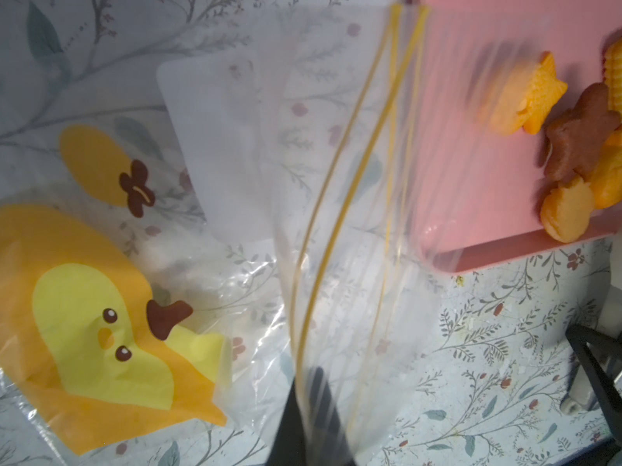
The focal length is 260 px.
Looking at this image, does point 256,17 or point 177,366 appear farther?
point 177,366

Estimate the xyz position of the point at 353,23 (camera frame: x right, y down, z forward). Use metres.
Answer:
(0.021, -0.095, 0.126)

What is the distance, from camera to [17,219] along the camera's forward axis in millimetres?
110

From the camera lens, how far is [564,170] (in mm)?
165

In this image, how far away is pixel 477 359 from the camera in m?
0.217

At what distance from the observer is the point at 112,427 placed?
142 millimetres

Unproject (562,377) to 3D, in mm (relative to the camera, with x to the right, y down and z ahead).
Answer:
(247, 133, 259)

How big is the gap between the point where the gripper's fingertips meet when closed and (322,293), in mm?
88

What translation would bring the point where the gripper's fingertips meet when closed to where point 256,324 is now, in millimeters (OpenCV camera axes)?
(-31, 0, 59)

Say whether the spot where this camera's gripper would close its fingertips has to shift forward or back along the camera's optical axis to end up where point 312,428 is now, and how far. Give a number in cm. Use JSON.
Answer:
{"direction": "back", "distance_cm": 2.8}

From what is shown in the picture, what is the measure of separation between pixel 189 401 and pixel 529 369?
286 mm

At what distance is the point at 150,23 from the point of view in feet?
0.347

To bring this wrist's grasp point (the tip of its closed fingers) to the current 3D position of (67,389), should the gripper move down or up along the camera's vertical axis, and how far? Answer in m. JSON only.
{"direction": "down", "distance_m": 0.023}

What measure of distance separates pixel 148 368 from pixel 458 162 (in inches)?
8.20

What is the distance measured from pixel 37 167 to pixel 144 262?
0.180 feet

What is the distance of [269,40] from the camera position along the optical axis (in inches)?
4.67

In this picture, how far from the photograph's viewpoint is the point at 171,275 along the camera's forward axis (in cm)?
13.4

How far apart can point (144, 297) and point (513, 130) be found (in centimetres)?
22.3

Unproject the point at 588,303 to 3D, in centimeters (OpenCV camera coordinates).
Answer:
(25.1, 6.0, 23.9)

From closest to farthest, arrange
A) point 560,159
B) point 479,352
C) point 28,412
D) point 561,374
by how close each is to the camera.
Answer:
point 28,412 → point 560,159 → point 479,352 → point 561,374

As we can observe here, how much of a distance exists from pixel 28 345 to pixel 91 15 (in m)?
0.137

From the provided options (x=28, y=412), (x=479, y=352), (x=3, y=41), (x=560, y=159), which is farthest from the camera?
(x=479, y=352)

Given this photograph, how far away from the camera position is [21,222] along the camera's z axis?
0.361 feet

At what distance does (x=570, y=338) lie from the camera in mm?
238

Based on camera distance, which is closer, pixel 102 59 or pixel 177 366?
pixel 102 59

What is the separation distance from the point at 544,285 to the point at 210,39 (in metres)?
0.283

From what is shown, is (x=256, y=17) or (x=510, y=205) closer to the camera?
(x=256, y=17)
